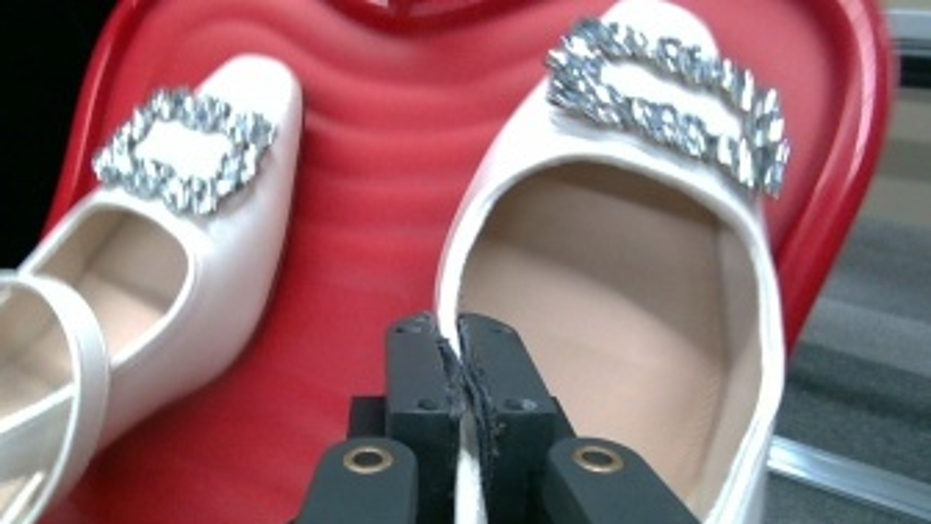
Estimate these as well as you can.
> What's the biggest dimension of the jewelled toe strap at [752, 153] in cm? Round it. Just the number.
6
> Given the jewelled toe strap at [752, 153] and the rhinestone buckle at [192, 195], return the one closer to the camera.
jewelled toe strap
> Need the farther of the red tray and the white open-toe shoe at [70, 339] from the camera.
red tray
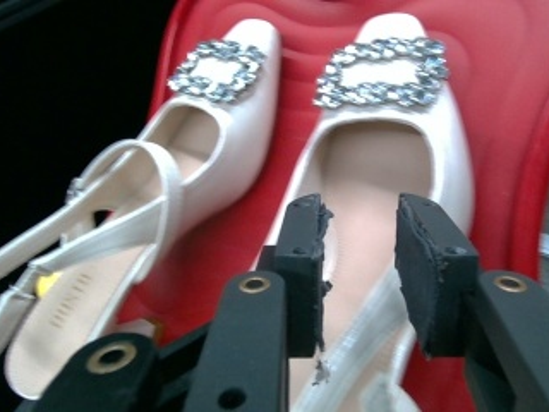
> What's the biggest dimension of the rhinestone buckle at [422, 50] in cm? Round it. Just the number.
6
